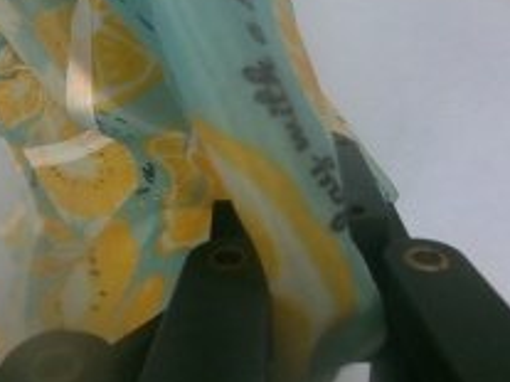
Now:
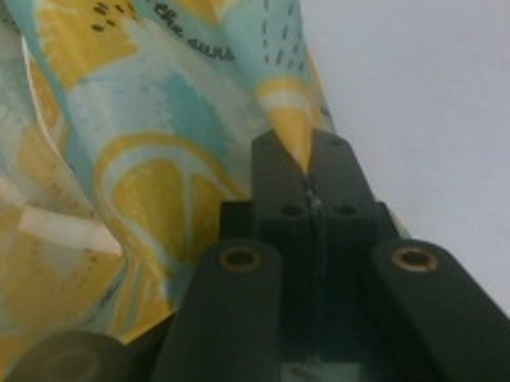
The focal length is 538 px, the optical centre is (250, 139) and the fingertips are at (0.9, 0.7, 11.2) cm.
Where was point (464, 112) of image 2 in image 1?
[459, 42]
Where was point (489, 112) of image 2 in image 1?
[484, 45]
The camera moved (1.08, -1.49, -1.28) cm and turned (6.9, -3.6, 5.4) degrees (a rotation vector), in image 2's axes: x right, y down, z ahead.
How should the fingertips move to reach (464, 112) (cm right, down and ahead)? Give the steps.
In image 1: (459, 42)
Lens distortion: small
Corrected for the turn = (459, 42) rotated by (-6.9, 3.6, -5.4) degrees = (488, 85)
Disparity in y = 85 - 112 = -27 px
Pixels from centre = 85 - 139 = -54 px
Depth = (focal length · move down - pixels from centre · move ahead) / disparity = (538 · (-1.49) - (-54) · (-1.28)) / (-27) = (-801.62 - 69.12) / (-27) = -870.74 / (-27) = 32.2 cm
Right of the camera = (x - centre x) · depth / focal length = (464 - 250) · 32.2 / 538 = 12.8 cm
Down from the camera = (y - centre y) · depth / focal length = (112 - 139) · 32.2 / 538 = -1.6 cm
From the fingertips = (right, down, depth) - fingertips = (12.8, -1.6, 32.2) - (0.9, 0.7, 11.2) = (11.9, -2.3, 21.0) cm
Is that point where the fingertips would close? no
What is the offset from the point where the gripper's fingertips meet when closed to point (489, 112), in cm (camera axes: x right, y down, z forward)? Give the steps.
In image 1: (484, 45)
Lens distortion: small
Corrected for the turn = (484, 45) rotated by (-6.9, 3.6, -5.4) degrees = (514, 85)
Disparity in y = 85 - 112 = -27 px
Pixels from centre = 85 - 139 = -54 px
Depth = (focal length · move down - pixels from centre · move ahead) / disparity = (538 · (-1.49) - (-54) · (-1.28)) / (-27) = (-801.62 - 69.12) / (-27) = -870.74 / (-27) = 32.2 cm
Right of the camera = (x - centre x) · depth / focal length = (489 - 250) · 32.2 / 538 = 14.3 cm
Down from the camera = (y - centre y) · depth / focal length = (112 - 139) · 32.2 / 538 = -1.6 cm
From the fingertips = (right, down, depth) - fingertips = (14.3, -1.6, 32.2) - (0.9, 0.7, 11.2) = (13.4, -2.3, 21.0) cm
Is that point where the fingertips would close? no
